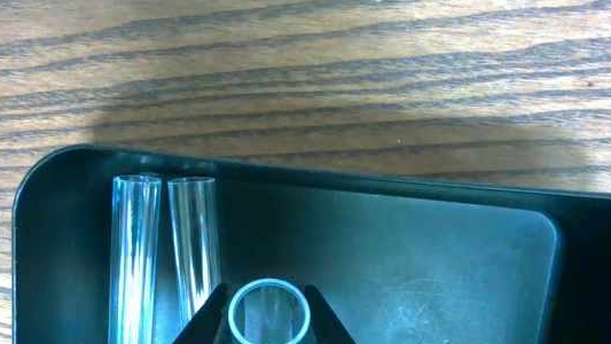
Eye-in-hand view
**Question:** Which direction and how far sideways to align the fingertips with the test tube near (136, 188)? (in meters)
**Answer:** 0.048 to the left

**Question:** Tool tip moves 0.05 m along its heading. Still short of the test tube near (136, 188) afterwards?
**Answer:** No.

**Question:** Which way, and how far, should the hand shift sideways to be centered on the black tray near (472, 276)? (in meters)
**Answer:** 0.073 to the right

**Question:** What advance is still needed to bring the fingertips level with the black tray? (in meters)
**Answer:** 0.036

